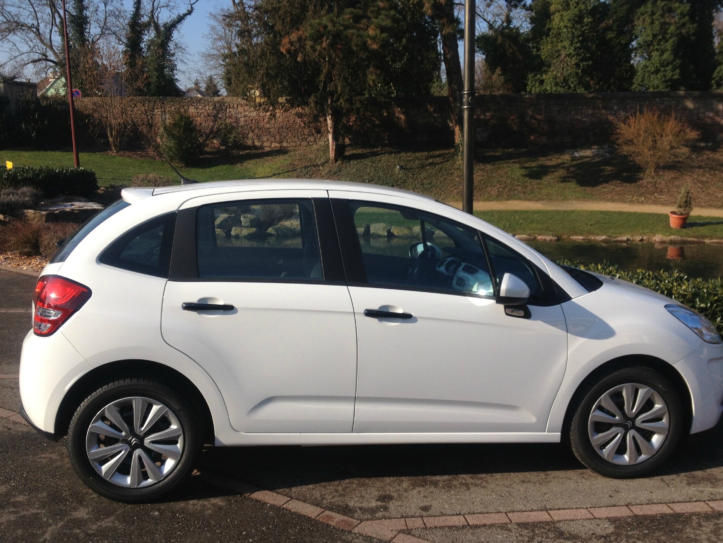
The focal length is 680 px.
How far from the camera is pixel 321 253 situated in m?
3.92

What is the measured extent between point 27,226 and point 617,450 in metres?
10.8

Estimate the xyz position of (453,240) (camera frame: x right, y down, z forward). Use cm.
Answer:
(56, -19, 419)

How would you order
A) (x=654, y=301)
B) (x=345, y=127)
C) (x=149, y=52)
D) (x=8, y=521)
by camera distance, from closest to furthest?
(x=8, y=521), (x=654, y=301), (x=345, y=127), (x=149, y=52)

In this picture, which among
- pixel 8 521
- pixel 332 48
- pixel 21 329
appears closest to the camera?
pixel 8 521

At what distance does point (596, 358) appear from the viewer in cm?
395

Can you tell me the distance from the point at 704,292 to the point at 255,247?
14.0ft

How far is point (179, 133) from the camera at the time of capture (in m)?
31.3

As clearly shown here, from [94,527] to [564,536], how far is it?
7.92 feet

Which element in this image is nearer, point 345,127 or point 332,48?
point 332,48

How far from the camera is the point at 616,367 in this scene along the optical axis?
403cm

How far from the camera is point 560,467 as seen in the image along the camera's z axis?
432 centimetres

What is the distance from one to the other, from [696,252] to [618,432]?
1481 cm

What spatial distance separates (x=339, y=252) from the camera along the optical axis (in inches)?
154

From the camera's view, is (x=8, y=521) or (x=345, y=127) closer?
(x=8, y=521)

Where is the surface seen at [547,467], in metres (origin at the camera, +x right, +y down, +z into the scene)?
(1.18, 1.25, 4.34)

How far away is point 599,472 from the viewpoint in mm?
4103

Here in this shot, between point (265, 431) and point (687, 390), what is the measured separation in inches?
99.4

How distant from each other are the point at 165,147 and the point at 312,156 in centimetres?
667

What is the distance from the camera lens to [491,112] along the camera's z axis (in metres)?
31.8

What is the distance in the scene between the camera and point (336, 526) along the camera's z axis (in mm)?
3555

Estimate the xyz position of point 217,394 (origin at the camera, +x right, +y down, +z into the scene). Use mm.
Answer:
(-792, 674, 3772)
